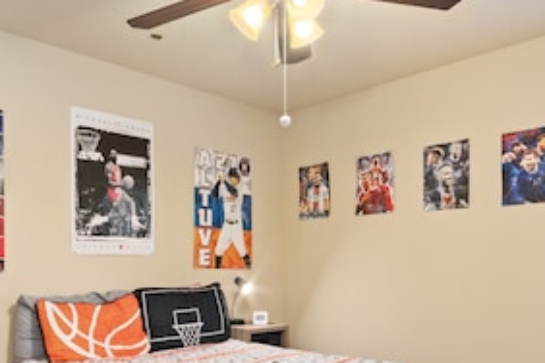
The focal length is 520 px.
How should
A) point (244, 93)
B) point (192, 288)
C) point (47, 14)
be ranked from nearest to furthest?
1. point (47, 14)
2. point (192, 288)
3. point (244, 93)

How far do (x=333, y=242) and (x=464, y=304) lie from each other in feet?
3.70

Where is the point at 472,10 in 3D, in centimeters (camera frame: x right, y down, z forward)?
(101, -84, 289)

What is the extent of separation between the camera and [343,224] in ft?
13.1

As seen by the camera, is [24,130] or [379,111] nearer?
[24,130]

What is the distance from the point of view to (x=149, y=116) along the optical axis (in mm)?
3613

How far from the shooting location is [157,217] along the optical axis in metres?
3.55

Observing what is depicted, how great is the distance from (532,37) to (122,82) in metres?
2.49

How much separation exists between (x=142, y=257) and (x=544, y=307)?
8.17 ft

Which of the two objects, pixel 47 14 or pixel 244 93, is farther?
pixel 244 93

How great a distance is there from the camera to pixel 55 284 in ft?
9.72

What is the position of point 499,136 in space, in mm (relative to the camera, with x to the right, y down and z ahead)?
(1355, -239, 3281)

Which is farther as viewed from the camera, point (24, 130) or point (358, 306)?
point (358, 306)

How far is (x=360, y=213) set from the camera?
3892mm

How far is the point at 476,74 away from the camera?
3.43 m

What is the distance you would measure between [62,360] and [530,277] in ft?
8.73

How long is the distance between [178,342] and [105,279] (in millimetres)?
648

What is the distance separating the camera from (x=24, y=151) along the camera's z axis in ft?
9.70

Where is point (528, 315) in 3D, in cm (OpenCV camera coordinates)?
(149, 80, 301)

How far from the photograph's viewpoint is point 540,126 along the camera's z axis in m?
3.13

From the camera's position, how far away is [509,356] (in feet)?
9.95

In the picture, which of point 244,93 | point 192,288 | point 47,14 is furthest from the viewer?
point 244,93

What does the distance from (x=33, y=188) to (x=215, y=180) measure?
1.38 meters
